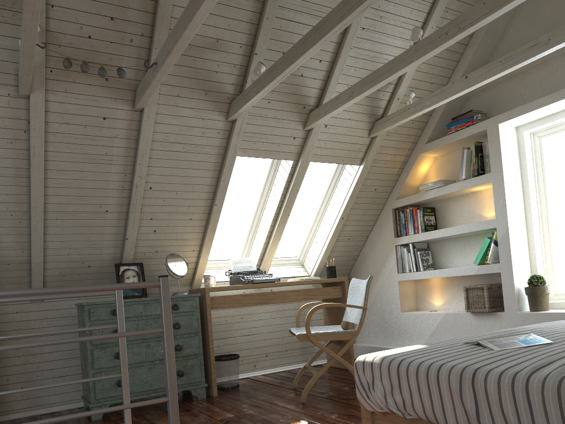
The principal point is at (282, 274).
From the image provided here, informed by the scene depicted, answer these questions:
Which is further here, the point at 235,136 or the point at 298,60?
the point at 235,136

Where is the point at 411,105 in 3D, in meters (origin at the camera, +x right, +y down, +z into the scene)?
(0.90, -1.19, 3.39)

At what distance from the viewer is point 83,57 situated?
2581mm

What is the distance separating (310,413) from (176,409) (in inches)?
49.7

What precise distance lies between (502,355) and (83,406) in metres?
3.03

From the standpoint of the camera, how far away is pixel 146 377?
10.8 ft

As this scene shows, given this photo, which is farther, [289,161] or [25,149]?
[289,161]

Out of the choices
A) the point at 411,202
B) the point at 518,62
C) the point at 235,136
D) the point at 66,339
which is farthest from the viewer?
the point at 411,202

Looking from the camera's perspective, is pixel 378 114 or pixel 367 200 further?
pixel 367 200

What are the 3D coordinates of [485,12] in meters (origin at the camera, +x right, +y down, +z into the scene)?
(0.91, -1.17, 2.18)

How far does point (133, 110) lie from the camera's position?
2.89 m

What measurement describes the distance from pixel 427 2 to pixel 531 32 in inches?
31.5

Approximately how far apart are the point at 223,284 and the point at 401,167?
1846mm

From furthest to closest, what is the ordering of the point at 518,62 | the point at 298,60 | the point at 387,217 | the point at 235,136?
the point at 387,217 → the point at 235,136 → the point at 518,62 → the point at 298,60

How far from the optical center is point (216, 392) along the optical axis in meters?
3.57

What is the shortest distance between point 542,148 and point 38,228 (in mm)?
3487

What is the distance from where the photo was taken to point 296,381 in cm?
360

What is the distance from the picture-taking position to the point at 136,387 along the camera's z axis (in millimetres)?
3257

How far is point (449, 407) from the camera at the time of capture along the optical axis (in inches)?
60.3

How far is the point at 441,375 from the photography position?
156 cm

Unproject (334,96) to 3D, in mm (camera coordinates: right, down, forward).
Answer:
(366, -1255, 3408)

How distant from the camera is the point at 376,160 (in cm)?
400

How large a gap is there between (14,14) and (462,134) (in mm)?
2976
